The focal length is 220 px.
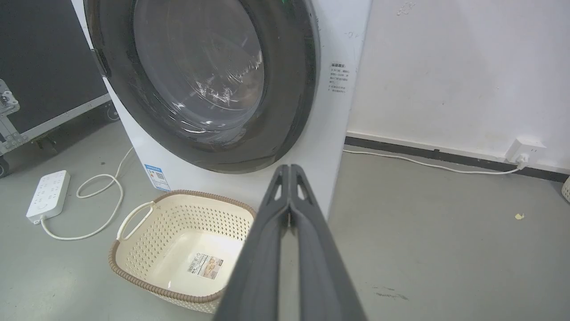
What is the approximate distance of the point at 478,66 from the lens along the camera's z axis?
27.49 inches

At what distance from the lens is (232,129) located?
0.47 metres

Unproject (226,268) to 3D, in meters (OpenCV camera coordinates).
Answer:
(-0.151, 0.287, 0.568)

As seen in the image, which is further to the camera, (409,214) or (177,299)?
(409,214)

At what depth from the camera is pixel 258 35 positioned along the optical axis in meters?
0.33

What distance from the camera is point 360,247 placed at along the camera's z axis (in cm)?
62.5

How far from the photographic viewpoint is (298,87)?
1.094 ft

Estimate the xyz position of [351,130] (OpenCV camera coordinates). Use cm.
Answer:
(30.5, -12.8, 97.9)

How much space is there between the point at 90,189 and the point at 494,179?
1.57 metres

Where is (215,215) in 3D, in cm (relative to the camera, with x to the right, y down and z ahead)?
(-19.1, 15.6, 60.6)

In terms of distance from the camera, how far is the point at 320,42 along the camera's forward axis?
0.33m

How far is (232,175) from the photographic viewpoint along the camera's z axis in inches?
22.84

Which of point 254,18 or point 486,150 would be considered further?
point 486,150

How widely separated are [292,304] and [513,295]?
1.822 ft

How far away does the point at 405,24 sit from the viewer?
698 mm

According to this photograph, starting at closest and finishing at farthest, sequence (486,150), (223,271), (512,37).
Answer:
(223,271) → (512,37) → (486,150)

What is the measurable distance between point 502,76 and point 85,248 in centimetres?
142.2

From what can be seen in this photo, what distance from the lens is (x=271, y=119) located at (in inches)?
15.17

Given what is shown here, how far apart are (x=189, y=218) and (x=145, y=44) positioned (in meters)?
0.45

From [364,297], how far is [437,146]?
691 millimetres

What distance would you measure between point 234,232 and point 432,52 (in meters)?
0.86

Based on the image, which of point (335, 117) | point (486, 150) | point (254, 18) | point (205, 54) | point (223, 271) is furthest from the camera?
point (486, 150)
